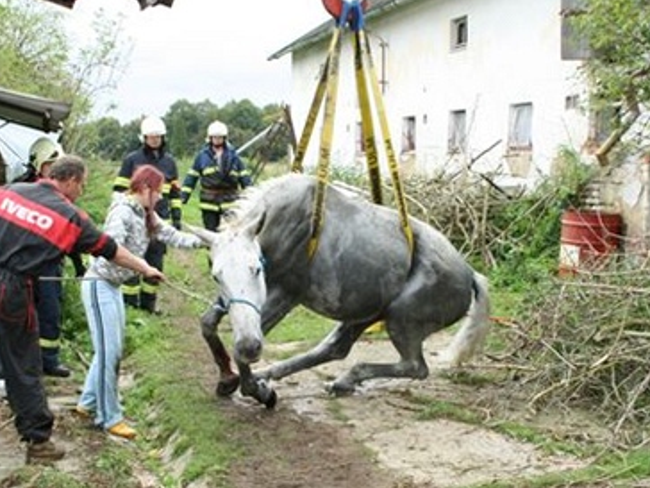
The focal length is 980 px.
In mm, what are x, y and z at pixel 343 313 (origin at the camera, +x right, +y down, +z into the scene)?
(130, 480, 6720)

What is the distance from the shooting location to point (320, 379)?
25.6 feet

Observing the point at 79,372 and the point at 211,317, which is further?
the point at 79,372

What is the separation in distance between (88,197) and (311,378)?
14.4 meters

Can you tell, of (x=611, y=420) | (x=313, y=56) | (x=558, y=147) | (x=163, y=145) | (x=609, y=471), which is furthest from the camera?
(x=313, y=56)

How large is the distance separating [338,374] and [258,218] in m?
2.46

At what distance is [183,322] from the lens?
32.4ft

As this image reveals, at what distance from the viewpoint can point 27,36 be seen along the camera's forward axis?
1991 cm

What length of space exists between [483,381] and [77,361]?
11.2 feet

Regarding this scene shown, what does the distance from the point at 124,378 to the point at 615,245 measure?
650 cm

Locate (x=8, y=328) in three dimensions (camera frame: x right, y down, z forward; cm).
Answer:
(-169, 45, 528)

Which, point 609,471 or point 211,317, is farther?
point 211,317

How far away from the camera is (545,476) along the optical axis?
5169mm

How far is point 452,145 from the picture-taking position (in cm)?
2005

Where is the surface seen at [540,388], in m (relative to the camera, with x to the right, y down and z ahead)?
(1.53, 1.03, 6.86)

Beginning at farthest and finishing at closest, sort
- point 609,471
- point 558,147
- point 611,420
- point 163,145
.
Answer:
1. point 558,147
2. point 163,145
3. point 611,420
4. point 609,471

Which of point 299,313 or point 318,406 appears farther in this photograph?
point 299,313

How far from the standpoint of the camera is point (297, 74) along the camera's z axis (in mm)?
32044

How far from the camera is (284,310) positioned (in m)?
6.58

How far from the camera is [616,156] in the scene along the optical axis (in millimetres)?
12559

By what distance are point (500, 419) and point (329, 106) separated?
2.33 metres

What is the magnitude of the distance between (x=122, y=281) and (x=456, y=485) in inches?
96.0

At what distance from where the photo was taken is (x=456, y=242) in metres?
13.4
